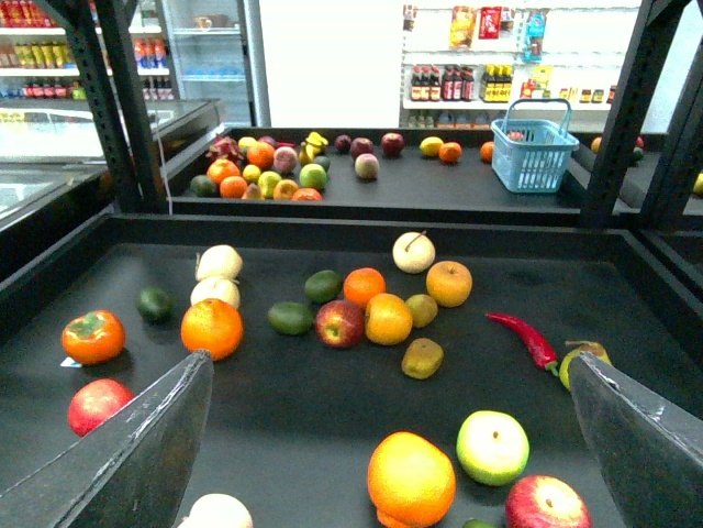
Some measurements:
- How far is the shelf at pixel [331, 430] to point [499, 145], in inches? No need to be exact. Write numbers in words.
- forty-nine inches
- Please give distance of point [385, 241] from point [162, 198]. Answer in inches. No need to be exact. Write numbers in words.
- twenty-two inches
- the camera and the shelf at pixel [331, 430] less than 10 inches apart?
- no
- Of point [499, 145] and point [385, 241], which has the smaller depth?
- point [385, 241]
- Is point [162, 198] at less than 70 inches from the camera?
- yes
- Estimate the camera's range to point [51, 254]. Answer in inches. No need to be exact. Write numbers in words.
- thirty-five inches
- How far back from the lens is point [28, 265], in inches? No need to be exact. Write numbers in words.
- thirty-three inches
